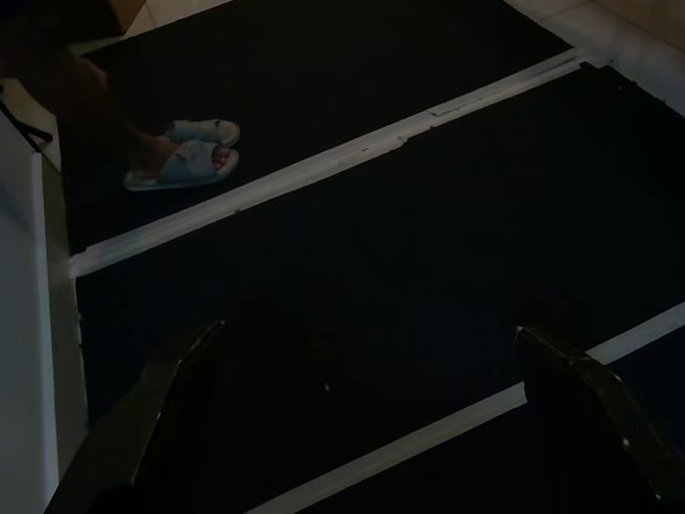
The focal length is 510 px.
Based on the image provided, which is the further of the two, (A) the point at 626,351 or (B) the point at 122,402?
(A) the point at 626,351

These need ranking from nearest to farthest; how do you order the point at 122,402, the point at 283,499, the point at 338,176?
the point at 122,402
the point at 283,499
the point at 338,176

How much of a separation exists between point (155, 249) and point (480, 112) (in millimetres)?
506

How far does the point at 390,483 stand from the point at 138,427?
408 mm

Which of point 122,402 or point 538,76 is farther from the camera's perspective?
point 538,76

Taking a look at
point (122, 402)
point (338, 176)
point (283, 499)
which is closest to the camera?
point (122, 402)

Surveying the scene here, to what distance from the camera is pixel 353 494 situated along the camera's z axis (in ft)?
1.429

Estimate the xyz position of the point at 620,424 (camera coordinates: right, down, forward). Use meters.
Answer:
(0.041, 0.025, 0.074)

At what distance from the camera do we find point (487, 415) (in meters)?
0.452

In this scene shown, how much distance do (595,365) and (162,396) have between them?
0.074m

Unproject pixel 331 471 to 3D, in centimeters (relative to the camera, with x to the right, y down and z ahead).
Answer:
(-1.0, 19.4, 45.1)

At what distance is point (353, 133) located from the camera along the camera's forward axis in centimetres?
74.6

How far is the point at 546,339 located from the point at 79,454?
82mm

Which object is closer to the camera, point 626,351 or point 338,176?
point 626,351

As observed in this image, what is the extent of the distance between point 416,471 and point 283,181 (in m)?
0.440

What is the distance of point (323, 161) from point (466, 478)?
465mm

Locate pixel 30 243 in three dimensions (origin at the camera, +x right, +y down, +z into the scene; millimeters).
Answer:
(-424, -19, 677)

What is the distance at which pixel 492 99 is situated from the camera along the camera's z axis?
2.429 feet

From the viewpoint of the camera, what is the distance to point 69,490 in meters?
0.064

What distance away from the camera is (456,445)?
44.1 centimetres

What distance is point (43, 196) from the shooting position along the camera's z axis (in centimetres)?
74.7

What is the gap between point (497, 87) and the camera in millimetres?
757

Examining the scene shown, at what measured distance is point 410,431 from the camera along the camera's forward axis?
1.500ft
